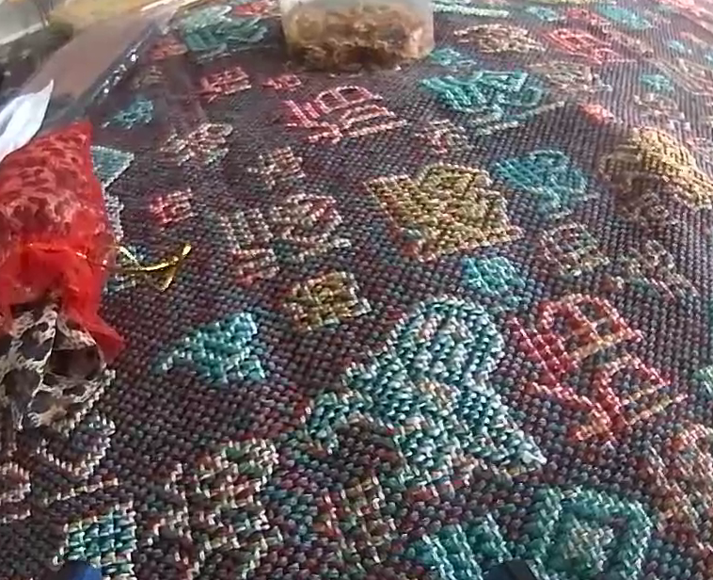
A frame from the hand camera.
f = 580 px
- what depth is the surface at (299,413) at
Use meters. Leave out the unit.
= 0.145
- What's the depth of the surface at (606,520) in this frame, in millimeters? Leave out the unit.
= 118
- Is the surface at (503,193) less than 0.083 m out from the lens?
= no
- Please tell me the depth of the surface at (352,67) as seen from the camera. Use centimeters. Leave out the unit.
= 28.9
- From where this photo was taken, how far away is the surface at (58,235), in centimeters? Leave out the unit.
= 15.1
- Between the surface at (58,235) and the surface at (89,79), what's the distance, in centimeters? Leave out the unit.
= 19.6
